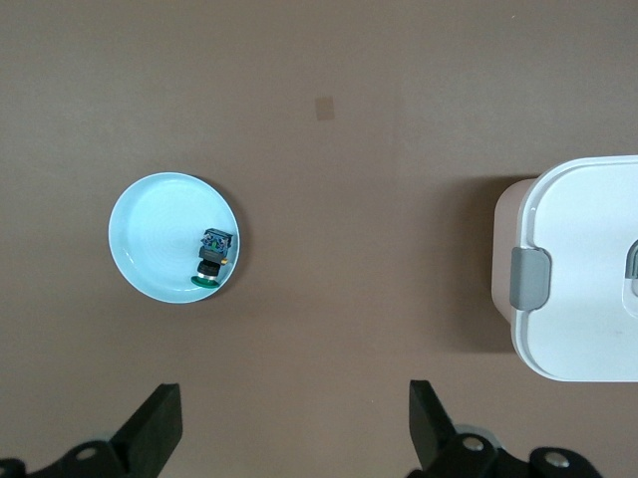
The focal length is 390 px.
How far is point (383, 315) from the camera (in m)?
0.563
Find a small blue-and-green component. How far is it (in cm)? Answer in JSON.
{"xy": [212, 258], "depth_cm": 52.6}
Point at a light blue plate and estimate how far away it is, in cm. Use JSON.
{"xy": [150, 240], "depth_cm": 55.4}
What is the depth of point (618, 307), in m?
0.393
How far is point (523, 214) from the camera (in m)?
0.386
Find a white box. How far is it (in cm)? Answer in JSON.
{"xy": [587, 270], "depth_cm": 38.8}
